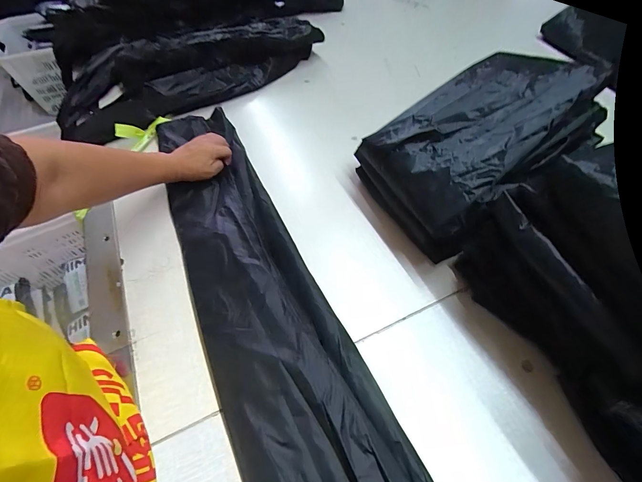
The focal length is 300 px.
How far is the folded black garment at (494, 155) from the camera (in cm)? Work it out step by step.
Edge pixels: (409, 238), (603, 69)
Actual size ≈ 38.8 cm
Size in pixels = √((603 - 409)² + (238 - 69)²) = 257 px
Depth = focal length × actual size / size in pixels = 300 × 38.8 / 257 = 45.3 cm
